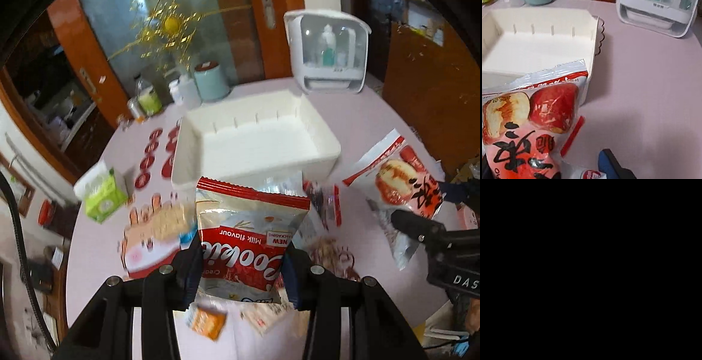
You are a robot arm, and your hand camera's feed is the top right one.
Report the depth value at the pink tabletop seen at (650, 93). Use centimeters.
39.4 centimeters.
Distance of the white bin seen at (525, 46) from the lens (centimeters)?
45.3 centimeters.
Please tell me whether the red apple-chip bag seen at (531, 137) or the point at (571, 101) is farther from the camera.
The point at (571, 101).
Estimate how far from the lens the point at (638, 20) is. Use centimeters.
54.1 centimeters.
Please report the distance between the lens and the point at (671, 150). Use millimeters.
315 millimeters.
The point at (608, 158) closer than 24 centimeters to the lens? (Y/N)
Y.
